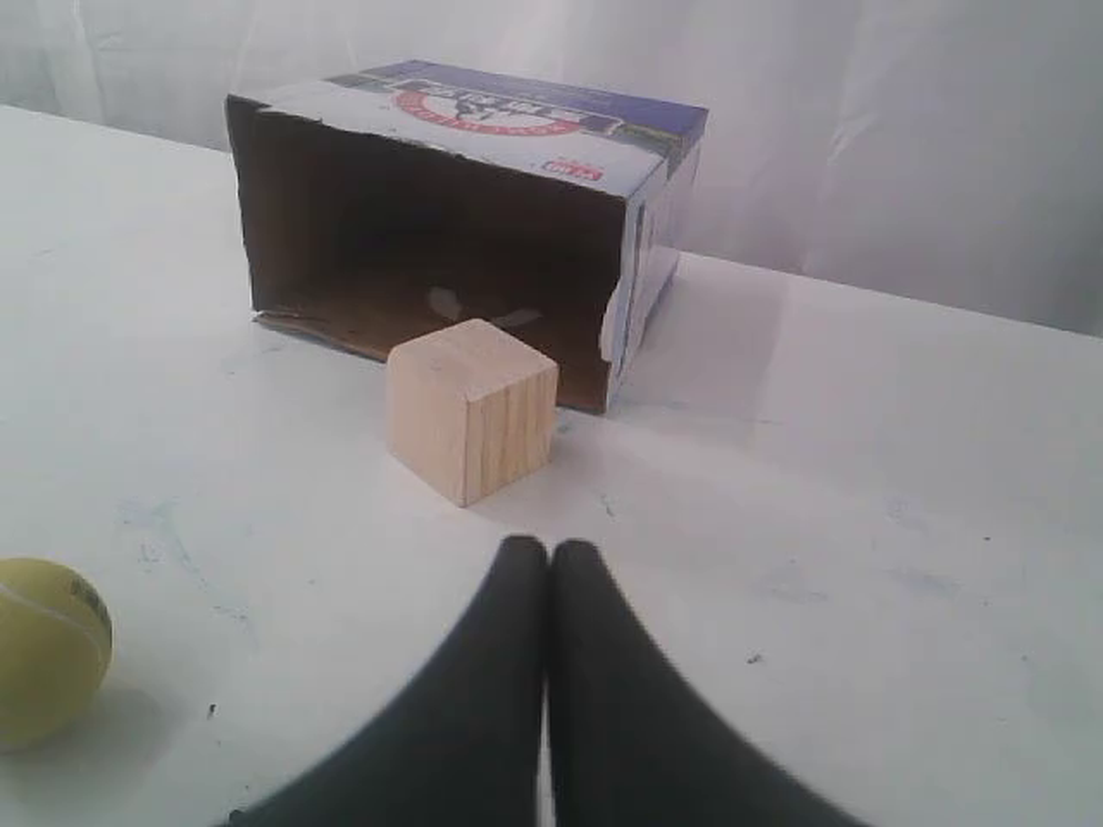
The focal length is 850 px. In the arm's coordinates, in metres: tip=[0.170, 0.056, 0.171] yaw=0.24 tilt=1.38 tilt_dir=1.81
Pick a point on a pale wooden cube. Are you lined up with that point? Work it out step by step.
Pale wooden cube: at (471, 407)
Spot straight below the gripper: below the picture
Gap right in the picture: about -0.027 m
Gap up in the picture: about 0.232 m
Picture right, in the arm's axes = (cos(yaw), sin(yaw)) = (cos(0.24), sin(0.24)) = (0.971, 0.238)
Picture up, in the arm's axes = (-sin(yaw), cos(yaw)) = (-0.238, 0.971)
Move = gap right * picture right + gap up * picture up = -0.027 * (0.971, 0.238) + 0.232 * (-0.238, 0.971) = (-0.081, 0.219) m
Goal = tip + move = (0.170, 0.056) + (-0.081, 0.219) = (0.089, 0.275) m
Length of the move = sqrt((-0.081)^2 + 0.219^2) = 0.233 m
Lined up (within 0.02 m)? 0.233 >= 0.02, so no
